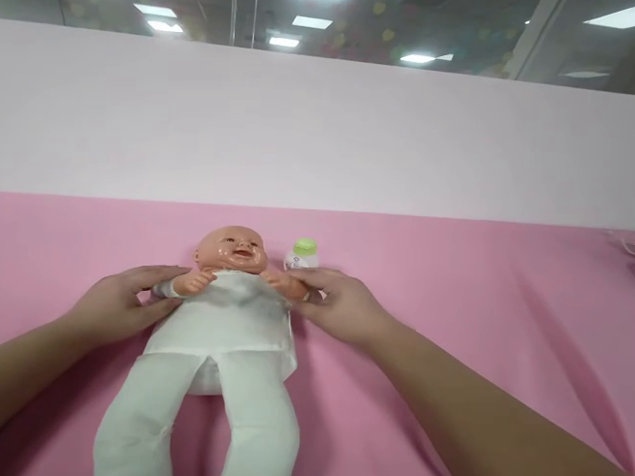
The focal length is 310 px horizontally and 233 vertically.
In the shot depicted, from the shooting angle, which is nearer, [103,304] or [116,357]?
[103,304]

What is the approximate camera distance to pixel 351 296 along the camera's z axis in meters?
0.35

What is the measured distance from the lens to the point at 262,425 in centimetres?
24.3

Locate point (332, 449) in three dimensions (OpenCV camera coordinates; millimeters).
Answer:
(11, 253, 284)

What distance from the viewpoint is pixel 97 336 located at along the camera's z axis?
29.5cm

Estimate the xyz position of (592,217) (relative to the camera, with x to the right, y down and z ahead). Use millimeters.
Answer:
(980, -100, 1297)

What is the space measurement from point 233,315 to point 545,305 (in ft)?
1.86

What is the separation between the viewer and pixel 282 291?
361 mm

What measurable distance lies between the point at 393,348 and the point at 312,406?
0.386 feet

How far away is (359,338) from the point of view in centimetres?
33.4

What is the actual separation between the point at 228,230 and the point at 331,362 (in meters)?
0.28

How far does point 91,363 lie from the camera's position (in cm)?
32.3

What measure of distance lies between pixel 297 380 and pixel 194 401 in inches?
4.51

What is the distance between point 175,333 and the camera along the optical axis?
318mm

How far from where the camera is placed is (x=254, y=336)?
0.33 m

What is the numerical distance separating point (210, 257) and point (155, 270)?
8.8cm

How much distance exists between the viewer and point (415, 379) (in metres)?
0.31

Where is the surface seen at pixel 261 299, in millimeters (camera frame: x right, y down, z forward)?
(-75, 107, 396)

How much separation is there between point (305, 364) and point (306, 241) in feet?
0.80
